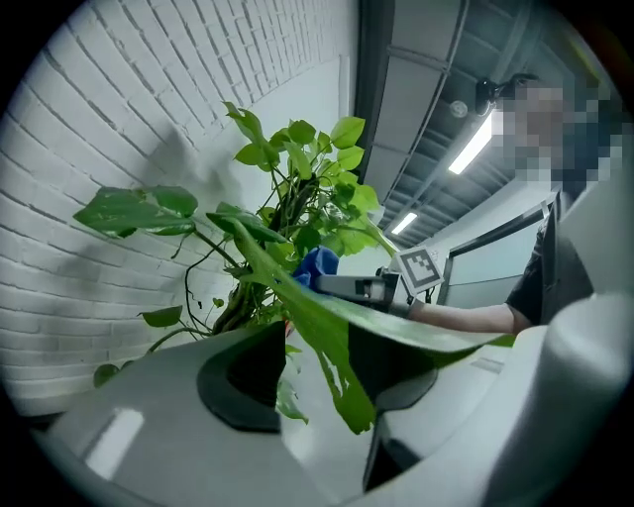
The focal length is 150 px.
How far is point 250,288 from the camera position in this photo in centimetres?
38.1

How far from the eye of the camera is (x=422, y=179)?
7.386ft

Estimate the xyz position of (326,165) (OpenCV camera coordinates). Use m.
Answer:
(0.047, -0.378, 0.609)

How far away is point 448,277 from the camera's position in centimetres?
244.3

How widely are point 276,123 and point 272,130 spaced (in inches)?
1.99

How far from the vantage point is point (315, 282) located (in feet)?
0.731

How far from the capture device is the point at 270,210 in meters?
0.552

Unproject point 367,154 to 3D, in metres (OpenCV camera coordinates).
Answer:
(0.824, -1.553, 2.099)

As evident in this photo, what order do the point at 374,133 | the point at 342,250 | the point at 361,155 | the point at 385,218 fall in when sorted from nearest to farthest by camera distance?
1. the point at 342,250
2. the point at 361,155
3. the point at 374,133
4. the point at 385,218

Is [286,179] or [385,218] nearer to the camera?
[286,179]

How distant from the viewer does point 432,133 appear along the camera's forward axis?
1.424 metres

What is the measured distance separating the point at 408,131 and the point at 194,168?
2186mm

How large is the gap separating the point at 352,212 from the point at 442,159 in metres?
2.476

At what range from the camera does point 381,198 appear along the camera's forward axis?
286.0cm

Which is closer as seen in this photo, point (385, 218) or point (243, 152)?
point (243, 152)

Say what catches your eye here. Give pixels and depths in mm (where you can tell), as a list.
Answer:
- cloth [315,264]: 223 mm
- leaf [326,326]

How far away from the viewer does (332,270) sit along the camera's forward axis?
240 mm

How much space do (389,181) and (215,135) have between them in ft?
8.754
